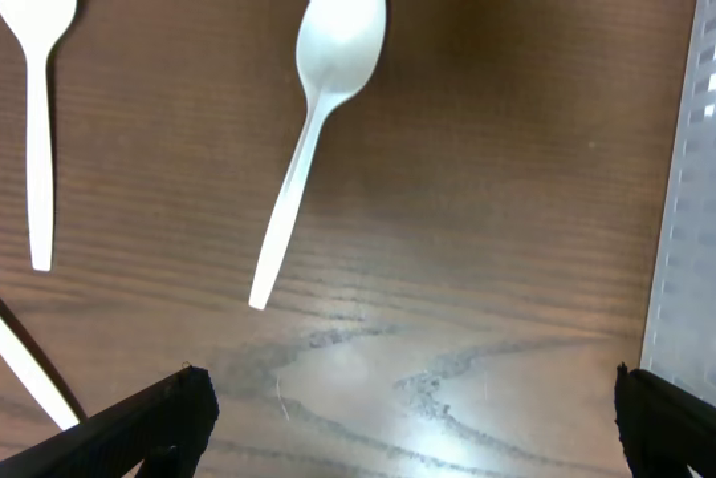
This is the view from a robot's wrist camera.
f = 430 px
The left/right displacement of the spoon at column 341, row 35 relative to the tool tip is 3.1 cm to the left.
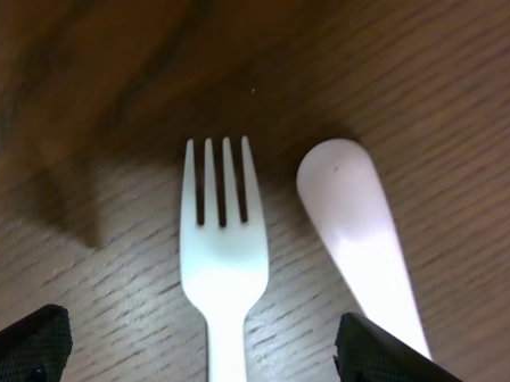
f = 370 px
The left/right displacement of the white plastic spoon at column 338, row 183 relative to the tool tip is 3.8 cm to the right.
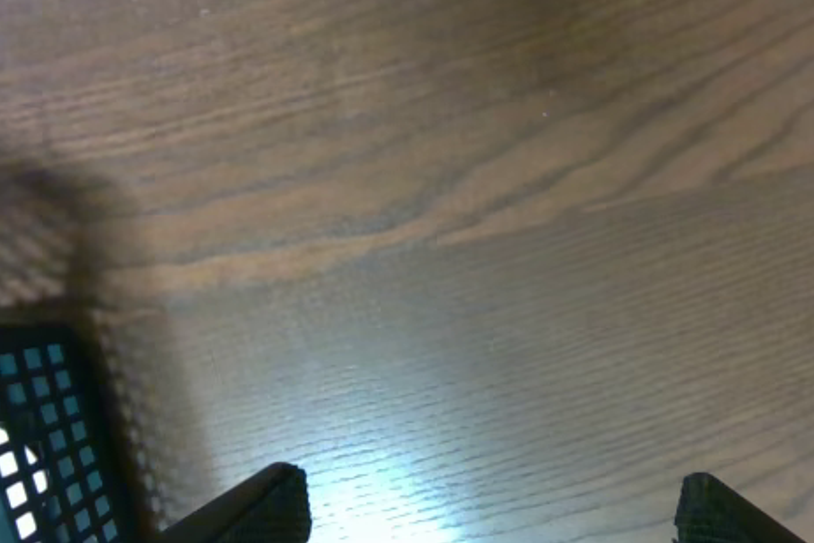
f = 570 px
The left/right displacement of the black basket at column 9, row 371 relative to the tool tip is 19.1 cm to the left.
